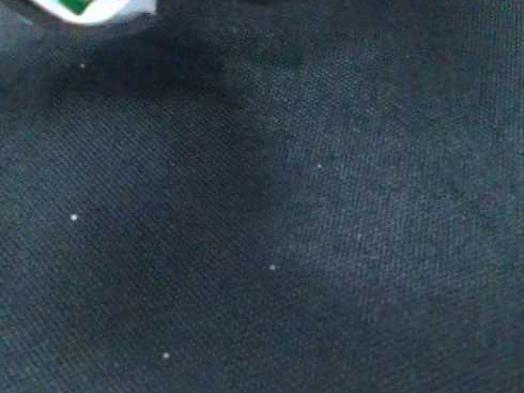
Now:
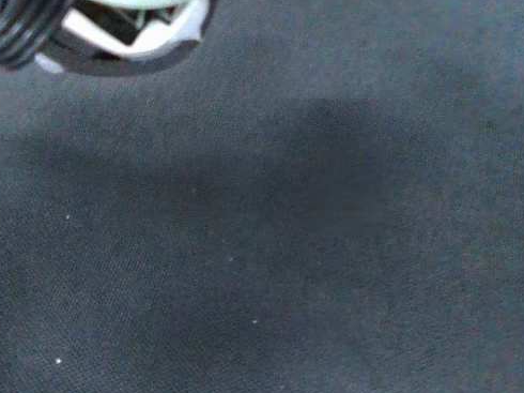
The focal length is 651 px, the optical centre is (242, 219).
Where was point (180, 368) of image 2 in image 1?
[225, 220]
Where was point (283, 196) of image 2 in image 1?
[344, 28]
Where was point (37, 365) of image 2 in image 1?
[48, 223]
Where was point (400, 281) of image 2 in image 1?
[503, 107]
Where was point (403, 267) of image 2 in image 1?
[506, 92]
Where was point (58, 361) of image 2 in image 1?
[73, 218]
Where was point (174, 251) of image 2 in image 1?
[211, 94]
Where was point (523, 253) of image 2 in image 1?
out of view
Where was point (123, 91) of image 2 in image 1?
out of view
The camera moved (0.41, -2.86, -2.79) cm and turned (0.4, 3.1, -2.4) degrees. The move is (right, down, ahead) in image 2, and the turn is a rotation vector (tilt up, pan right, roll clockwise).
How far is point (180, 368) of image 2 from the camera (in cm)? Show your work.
Same point in image 1: (225, 220)
Lens distortion: small
With the camera's turn undone = (225, 220) rotated by (-0.4, -3.1, 2.4) degrees = (190, 223)
Parallax in y = 223 - 368 = -145 px
Pixels from centre = 223 - 219 = 4 px
Depth = (focal length * move down - pixels from centre * move ahead) / parallax = (651 * (-2.86) - 4 * (-2.79)) / (-145) = (-1861.86 - (-11.16)) / (-145) = -1850.7 / (-145) = 12.8 cm
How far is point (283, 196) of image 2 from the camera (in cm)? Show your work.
Same point in image 1: (344, 28)
Lens distortion: small
With the camera's turn undone = (344, 28) rotated by (-0.4, -3.1, 2.4) degrees = (316, 38)
Parallax in y = 38 - 196 = -158 px
Pixels from centre = 38 - 219 = -181 px
Depth = (focal length * move down - pixels from centre * move ahead) / parallax = (651 * (-2.86) - (-181) * (-2.79)) / (-158) = (-1861.86 - 504.99) / (-158) = -2366.85 / (-158) = 15.0 cm
